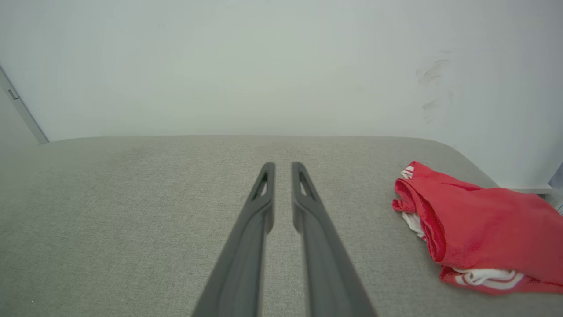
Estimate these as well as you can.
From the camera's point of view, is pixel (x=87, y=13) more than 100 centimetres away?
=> no
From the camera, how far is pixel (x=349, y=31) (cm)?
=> The depth is 54.3 centimetres.
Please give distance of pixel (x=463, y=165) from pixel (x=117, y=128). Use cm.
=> Best guess: 102.3 centimetres.
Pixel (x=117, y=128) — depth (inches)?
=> Depth: 30.3 inches.
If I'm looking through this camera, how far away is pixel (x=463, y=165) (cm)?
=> 40.0 centimetres or so.
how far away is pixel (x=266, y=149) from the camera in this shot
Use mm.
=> About 452 millimetres from the camera.
